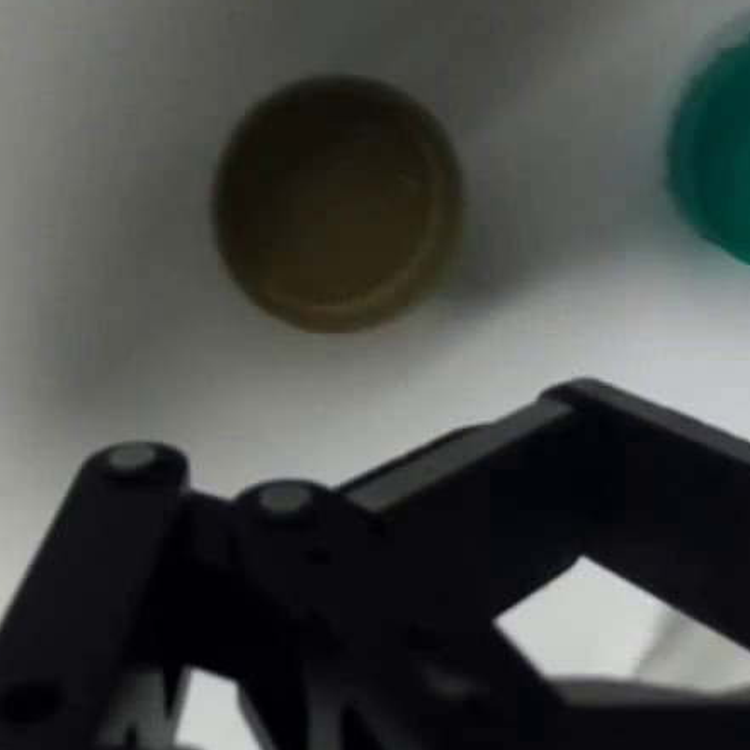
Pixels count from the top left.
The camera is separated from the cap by 187 mm.
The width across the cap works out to 41 mm.
